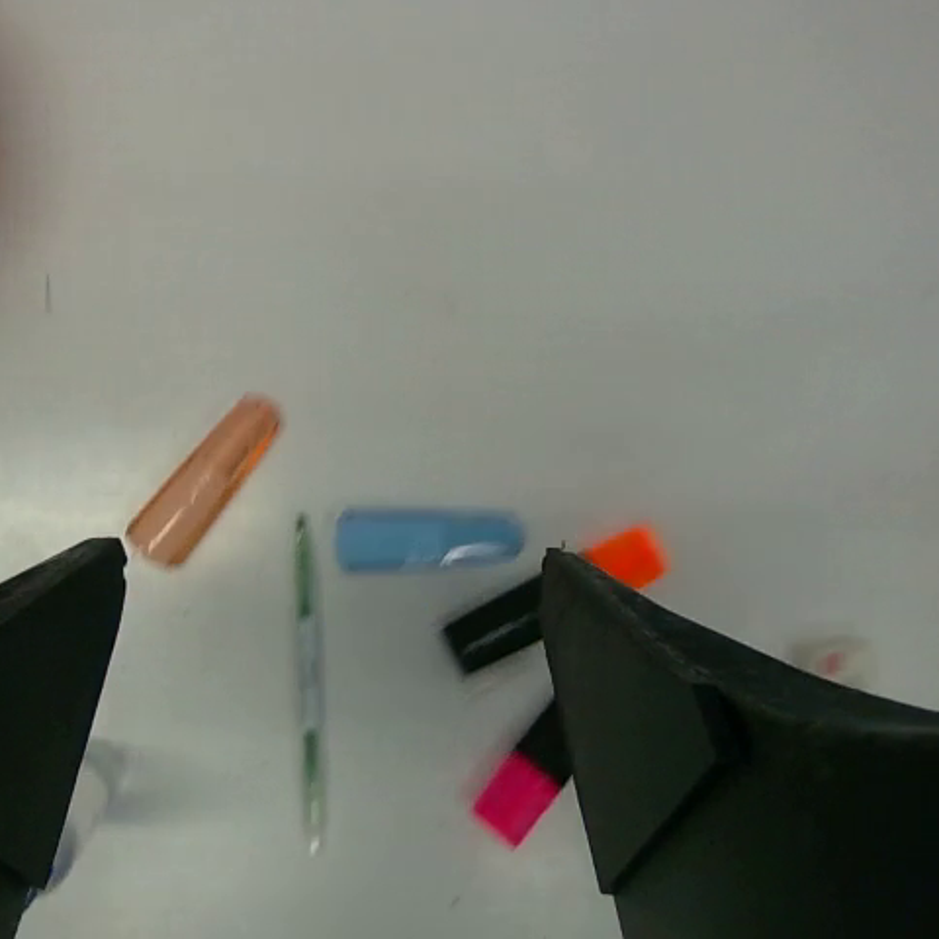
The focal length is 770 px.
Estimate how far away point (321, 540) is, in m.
0.345
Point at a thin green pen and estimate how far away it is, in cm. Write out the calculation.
Pixel: (304, 558)
Edges: (306, 519), (313, 853)
Size in the image = sqrt((313 - 306)**2 + (853 - 519)**2) = 334 px
Actual size ~ 14.6 cm
Depth = focal length * actual size / size in the image = 770 * 14.6 / 334 = 33.7 cm
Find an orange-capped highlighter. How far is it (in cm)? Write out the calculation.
Pixel: (190, 499)
Edges: (144, 556), (274, 405)
Size in the image = sqrt((274 - 144)**2 + (556 - 405)**2) = 199 px
Actual size ~ 8.6 cm
Depth = focal length * actual size / size in the image = 770 * 8.6 / 199 = 33.3 cm
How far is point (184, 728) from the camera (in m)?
0.332
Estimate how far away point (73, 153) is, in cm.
34.8
